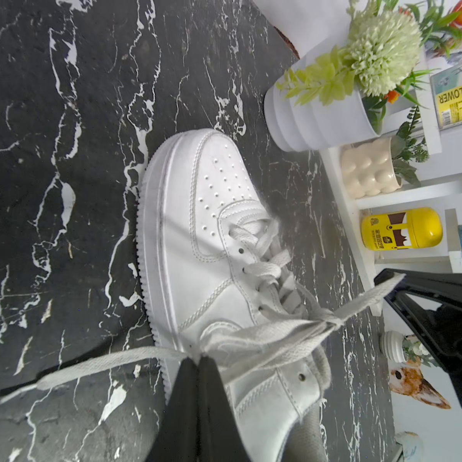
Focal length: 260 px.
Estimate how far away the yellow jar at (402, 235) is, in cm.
47.7
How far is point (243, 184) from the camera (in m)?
0.205
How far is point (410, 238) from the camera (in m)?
0.488
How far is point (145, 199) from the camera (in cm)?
19.7
